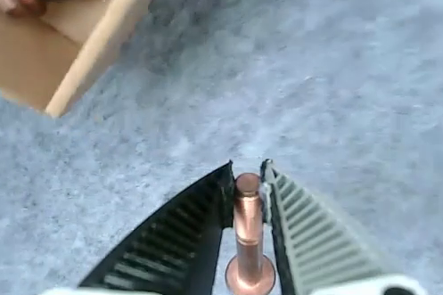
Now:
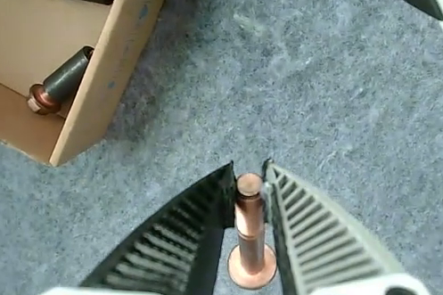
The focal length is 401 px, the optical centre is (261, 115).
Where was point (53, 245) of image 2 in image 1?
[19, 197]
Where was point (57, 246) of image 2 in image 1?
[26, 199]
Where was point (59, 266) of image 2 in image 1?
[28, 222]
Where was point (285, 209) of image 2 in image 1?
on the gripper
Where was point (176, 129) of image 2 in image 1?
[227, 64]
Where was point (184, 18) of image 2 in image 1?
out of view
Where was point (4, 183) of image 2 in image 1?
out of view
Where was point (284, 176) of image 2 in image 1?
on the gripper
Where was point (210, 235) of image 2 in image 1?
on the gripper
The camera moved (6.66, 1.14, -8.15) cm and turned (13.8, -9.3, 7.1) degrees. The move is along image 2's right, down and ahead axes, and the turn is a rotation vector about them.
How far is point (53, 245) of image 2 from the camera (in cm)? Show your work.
In image 1: (19, 197)
Lens distortion: small
With the camera's turn undone = (19, 197) rotated by (-13.8, 9.3, -7.1) degrees = (102, 320)
Parallax in y = 320 - 245 = 75 px
Pixels from centre = 320 - 115 = 205 px
Depth = (focal length * move down - pixels from centre * move ahead) / parallax = (401 * 1.14 - 205 * (-8.15)) / 75 = (457.14 - (-1670.75)) / 75 = 2127.89 / 75 = 28.4 cm
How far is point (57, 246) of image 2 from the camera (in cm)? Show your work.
In image 1: (26, 199)
Lens distortion: small
With the camera's turn undone = (26, 199) rotated by (-13.8, 9.3, -7.1) degrees = (108, 322)
Parallax in y = 322 - 246 = 76 px
Pixels from centre = 322 - 115 = 207 px
Depth = (focal length * move down - pixels from centre * move ahead) / parallax = (401 * 1.14 - 207 * (-8.15)) / 76 = (457.14 - (-1687.05)) / 76 = 2144.19 / 76 = 28.2 cm
